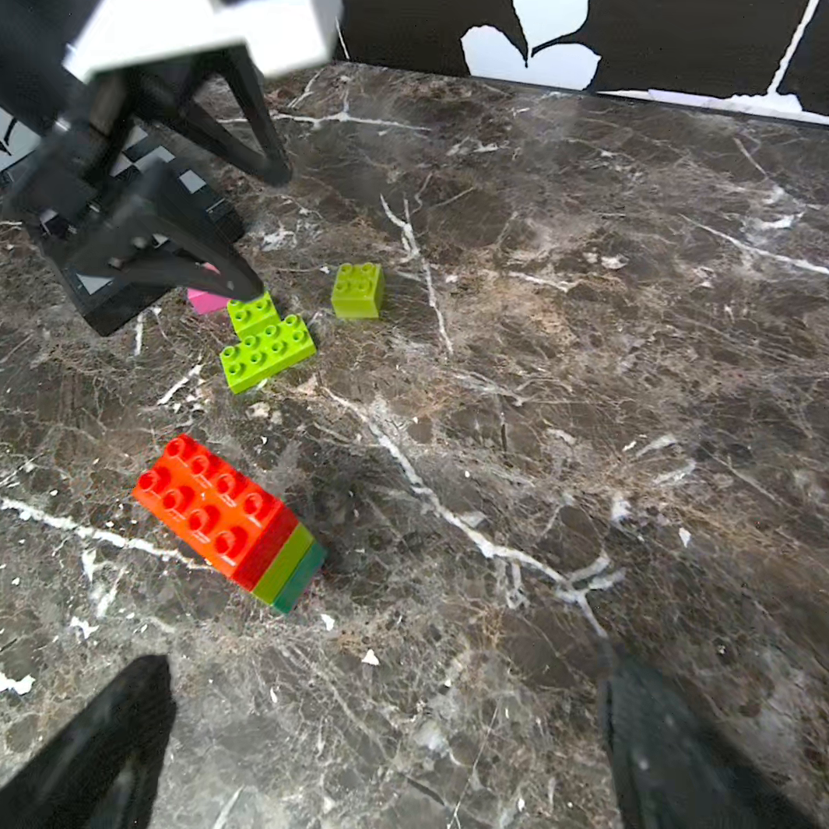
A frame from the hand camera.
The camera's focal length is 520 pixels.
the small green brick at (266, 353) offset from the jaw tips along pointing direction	26.8 cm.
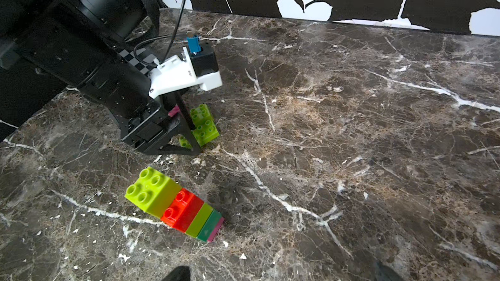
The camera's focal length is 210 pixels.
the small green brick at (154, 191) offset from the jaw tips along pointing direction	8.8 cm.
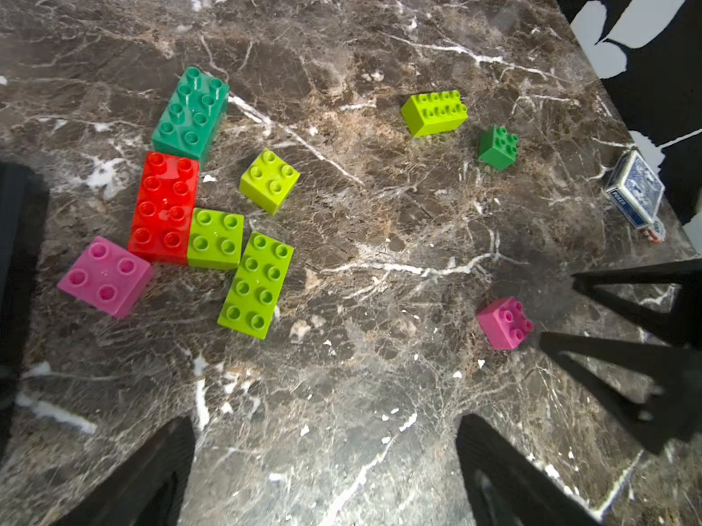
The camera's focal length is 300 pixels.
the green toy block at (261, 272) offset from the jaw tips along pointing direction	11.5 cm.
